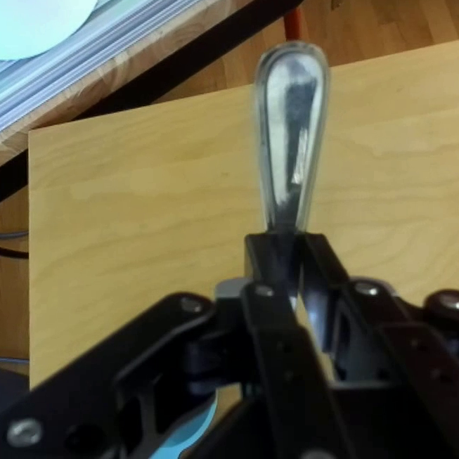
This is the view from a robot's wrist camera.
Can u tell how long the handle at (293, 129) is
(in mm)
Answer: 60
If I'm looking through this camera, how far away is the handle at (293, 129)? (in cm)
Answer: 16.0
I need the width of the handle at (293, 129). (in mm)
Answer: 20
